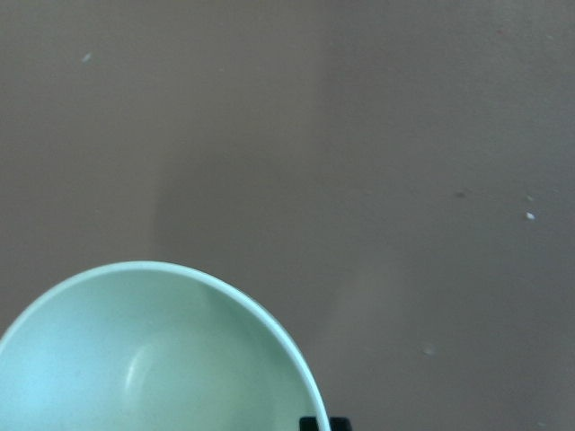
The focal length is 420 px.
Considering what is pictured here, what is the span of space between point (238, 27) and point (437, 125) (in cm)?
15.6

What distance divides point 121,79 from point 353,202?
0.208 metres

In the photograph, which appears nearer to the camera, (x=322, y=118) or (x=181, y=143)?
(x=322, y=118)

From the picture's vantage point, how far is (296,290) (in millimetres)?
270

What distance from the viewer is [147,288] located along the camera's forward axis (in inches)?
7.75

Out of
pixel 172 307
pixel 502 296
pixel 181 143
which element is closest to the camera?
pixel 172 307

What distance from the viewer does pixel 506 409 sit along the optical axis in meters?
0.227

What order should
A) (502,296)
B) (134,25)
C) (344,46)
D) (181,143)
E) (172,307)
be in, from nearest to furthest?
(172,307) → (502,296) → (344,46) → (181,143) → (134,25)

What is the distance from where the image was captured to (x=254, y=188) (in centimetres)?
28.4

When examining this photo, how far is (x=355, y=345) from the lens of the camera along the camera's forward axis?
25.5 centimetres

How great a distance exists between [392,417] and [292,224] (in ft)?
0.431

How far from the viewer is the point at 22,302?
1.120 ft

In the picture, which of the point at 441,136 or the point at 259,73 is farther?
the point at 259,73

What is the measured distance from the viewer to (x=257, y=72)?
0.952ft

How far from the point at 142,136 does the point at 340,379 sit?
0.735ft

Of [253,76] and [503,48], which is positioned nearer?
[503,48]

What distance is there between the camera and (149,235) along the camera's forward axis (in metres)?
0.308

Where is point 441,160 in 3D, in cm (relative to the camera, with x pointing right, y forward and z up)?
(9.1, 24.8, 3.2)

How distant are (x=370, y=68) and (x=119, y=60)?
19.9 cm

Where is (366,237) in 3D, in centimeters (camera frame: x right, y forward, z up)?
(4.8, 25.8, -1.5)

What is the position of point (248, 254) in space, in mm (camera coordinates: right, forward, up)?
(-27, 282, -27)

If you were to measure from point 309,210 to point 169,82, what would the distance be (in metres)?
0.148

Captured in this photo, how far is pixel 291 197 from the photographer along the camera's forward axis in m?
0.276
